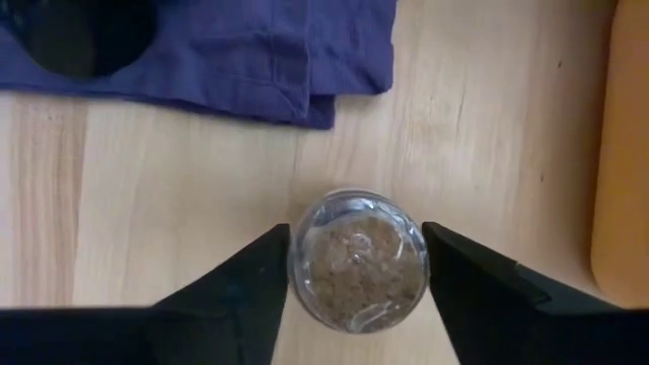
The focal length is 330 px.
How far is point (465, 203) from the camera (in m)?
0.140
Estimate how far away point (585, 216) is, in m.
0.137
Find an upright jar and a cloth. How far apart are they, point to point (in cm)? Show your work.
Upright jar: at (356, 261), depth ~ 9.0 cm
Cloth: at (223, 51), depth ~ 12.9 cm
Difference across the image ~ 8.8 cm
Depth difference = 12.9 - 9.0 = 3.9 cm
Straight-line distance = sqrt(difference across the image**2 + depth difference**2) = sqrt(8.8**2 + 3.9**2) = 9.6 cm
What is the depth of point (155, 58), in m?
0.135
